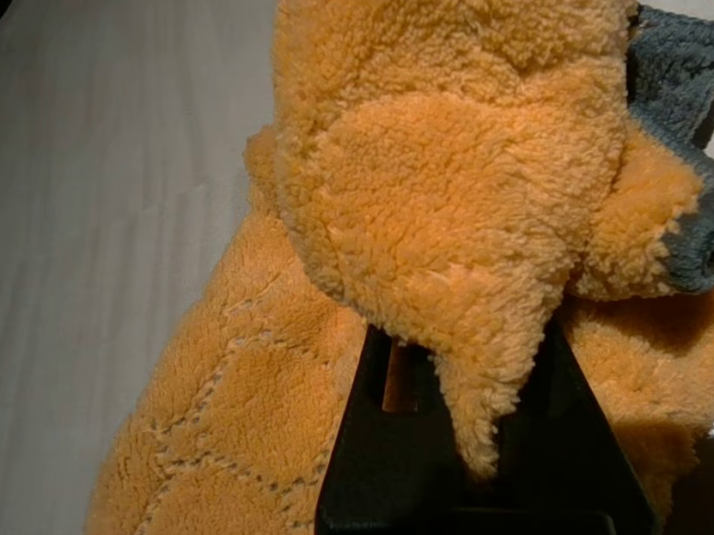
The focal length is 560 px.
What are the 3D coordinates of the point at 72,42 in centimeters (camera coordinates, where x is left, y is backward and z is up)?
(12.4, -25.5, 9.9)

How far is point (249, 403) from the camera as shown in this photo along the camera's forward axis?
0.133 meters

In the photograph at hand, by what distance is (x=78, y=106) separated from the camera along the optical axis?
0.236 metres

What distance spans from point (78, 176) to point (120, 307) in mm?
64

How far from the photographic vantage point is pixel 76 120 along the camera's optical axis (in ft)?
0.767

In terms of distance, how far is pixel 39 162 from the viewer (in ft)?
0.774

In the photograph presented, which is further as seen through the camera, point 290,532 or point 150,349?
point 150,349

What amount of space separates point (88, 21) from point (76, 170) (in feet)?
0.256

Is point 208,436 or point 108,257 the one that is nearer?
point 208,436

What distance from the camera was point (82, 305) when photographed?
7.76 inches

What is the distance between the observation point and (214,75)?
0.205 metres

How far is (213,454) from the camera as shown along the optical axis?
13.1cm

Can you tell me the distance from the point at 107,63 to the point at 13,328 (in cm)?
11.1

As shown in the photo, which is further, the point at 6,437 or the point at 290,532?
the point at 6,437

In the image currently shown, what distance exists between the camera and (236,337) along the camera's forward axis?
5.34 inches

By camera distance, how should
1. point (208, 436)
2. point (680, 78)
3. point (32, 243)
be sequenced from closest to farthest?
1. point (680, 78)
2. point (208, 436)
3. point (32, 243)

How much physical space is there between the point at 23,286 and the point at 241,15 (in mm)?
127

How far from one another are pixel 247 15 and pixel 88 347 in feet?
0.421

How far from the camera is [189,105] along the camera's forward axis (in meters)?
0.205

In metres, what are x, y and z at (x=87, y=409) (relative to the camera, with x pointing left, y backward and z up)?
(0.084, -0.182, -0.044)

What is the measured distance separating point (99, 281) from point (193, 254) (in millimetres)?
40

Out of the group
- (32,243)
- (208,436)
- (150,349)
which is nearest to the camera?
(208,436)

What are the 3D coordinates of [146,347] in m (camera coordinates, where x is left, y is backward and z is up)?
(0.064, -0.178, -0.025)
